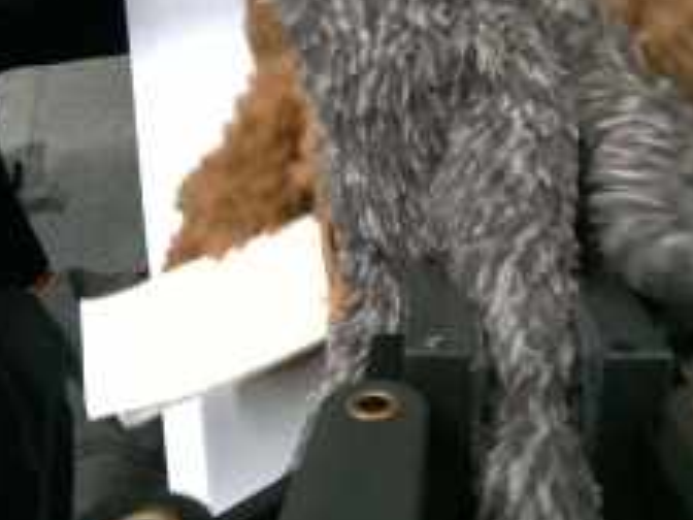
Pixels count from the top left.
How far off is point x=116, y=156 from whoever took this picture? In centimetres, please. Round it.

145 centimetres

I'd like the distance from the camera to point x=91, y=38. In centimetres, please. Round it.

129 centimetres

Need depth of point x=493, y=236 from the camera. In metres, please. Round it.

0.08 metres

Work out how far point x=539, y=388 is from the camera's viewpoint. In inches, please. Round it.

3 inches

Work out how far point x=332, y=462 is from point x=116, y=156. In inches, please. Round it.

58 inches

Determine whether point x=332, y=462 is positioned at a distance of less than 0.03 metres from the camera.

no

